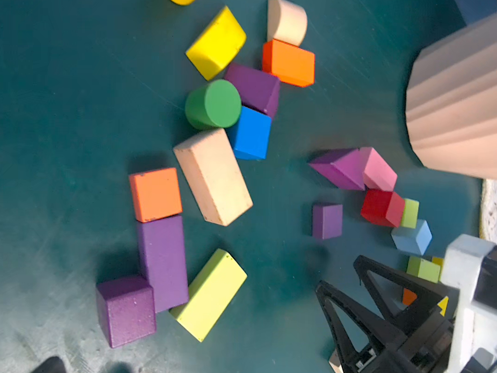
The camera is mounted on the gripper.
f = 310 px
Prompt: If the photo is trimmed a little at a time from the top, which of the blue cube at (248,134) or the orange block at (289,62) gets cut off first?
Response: the orange block

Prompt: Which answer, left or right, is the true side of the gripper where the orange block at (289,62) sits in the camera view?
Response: right

